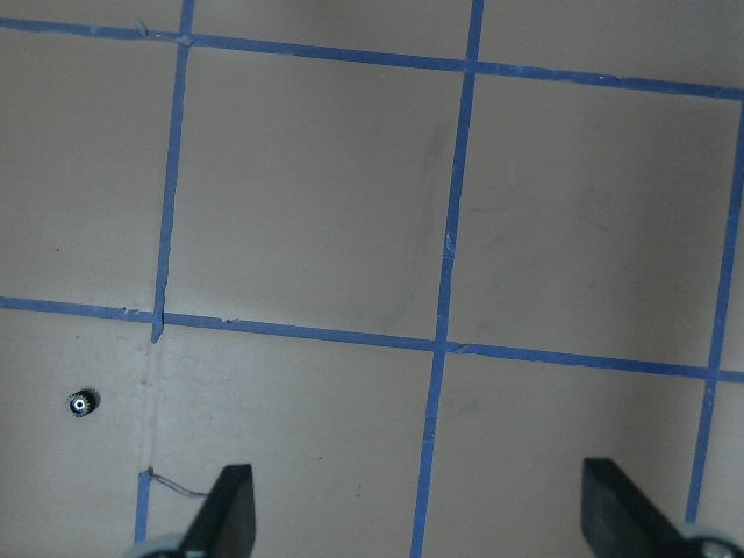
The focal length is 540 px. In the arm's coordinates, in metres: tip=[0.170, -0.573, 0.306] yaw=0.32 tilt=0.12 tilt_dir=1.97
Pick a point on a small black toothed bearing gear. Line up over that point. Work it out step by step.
Small black toothed bearing gear: pixel (84, 401)
Where the gripper would land: (393, 349)
Gap right in the picture ≈ -0.270 m
Gap up in the picture ≈ -0.040 m
Picture right, in the arm's axes = (cos(yaw), sin(yaw)) = (cos(0.32), sin(0.32)) = (0.949, 0.315)
Picture up, in the arm's axes = (-sin(yaw), cos(yaw)) = (-0.315, 0.949)
Move = gap right × picture right + gap up × picture up = -0.270 × (0.949, 0.315) + (-0.040) × (-0.315, 0.949) = (-0.244, -0.123) m
Goal = tip + move = (0.170, -0.573) + (-0.244, -0.123) = (-0.074, -0.696) m
Length of the move = √((-0.244)² + (-0.123)²) = 0.273 m
Lined up already (within 0.02 m)? 0.273 ≥ 0.02, so no
